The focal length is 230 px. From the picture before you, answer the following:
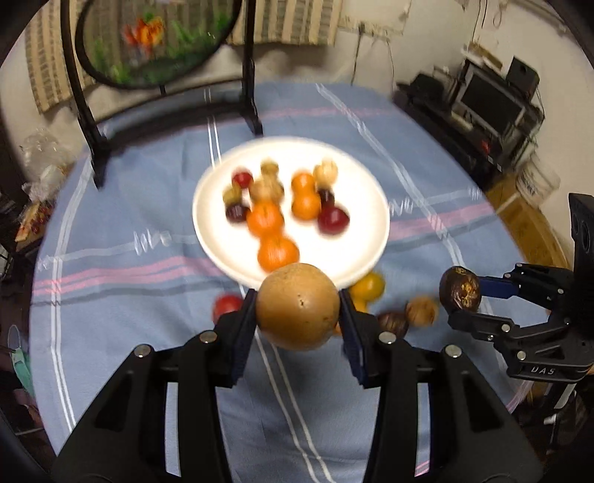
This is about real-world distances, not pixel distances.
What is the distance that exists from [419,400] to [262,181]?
33.6 cm

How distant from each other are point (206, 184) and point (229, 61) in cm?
89.8

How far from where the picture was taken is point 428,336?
22.8 centimetres

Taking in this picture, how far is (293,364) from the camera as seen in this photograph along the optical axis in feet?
0.674

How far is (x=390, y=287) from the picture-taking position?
26.3cm

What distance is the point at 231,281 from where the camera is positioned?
249 mm

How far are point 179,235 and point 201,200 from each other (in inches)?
2.14

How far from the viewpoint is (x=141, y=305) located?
0.689 feet

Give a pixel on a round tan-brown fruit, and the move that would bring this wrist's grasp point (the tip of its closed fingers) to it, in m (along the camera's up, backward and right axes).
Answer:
(297, 312), offset (0.000, 0.032, 0.001)

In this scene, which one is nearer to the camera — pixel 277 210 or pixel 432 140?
pixel 277 210

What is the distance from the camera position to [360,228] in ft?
0.980

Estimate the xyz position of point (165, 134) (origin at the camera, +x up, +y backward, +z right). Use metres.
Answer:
(0.214, -0.391, -0.278)

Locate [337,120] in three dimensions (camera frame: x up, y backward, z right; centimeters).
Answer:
(25.4, -45.3, 8.9)

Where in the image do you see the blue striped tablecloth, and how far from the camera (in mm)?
[149, 297], 218 mm

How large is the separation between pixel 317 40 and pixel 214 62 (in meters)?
0.468

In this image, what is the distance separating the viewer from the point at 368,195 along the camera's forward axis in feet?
1.040

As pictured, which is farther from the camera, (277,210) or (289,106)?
(289,106)

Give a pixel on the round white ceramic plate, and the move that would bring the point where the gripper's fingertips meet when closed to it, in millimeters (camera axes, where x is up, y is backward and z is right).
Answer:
(371, 193), offset (96, -184, 109)

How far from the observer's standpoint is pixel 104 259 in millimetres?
231

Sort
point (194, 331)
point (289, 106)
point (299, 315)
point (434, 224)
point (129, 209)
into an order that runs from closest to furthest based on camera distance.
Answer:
point (299, 315) → point (194, 331) → point (129, 209) → point (434, 224) → point (289, 106)
